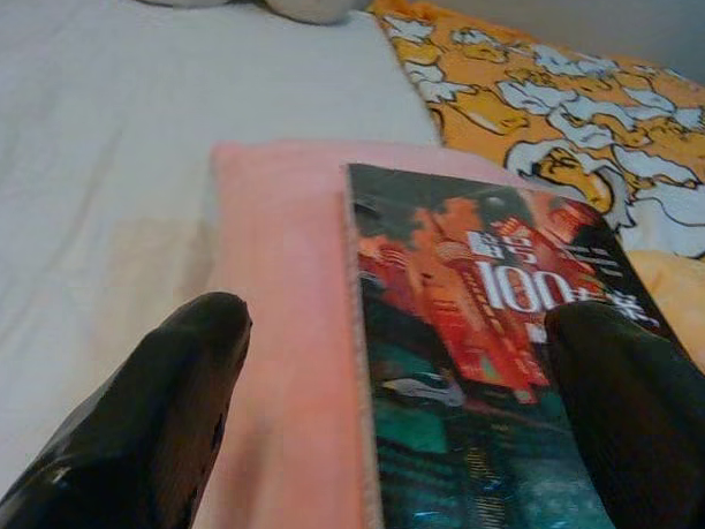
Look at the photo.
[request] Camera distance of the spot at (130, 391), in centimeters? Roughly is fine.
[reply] That's 6 centimeters.
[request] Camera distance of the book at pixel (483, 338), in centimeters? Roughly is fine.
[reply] That's 17 centimeters.
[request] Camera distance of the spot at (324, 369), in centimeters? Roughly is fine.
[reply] That's 17 centimeters.
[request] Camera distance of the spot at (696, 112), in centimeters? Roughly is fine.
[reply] That's 85 centimeters.
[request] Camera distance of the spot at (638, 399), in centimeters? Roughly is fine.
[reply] That's 7 centimeters.
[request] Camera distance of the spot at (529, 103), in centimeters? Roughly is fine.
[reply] That's 72 centimeters.
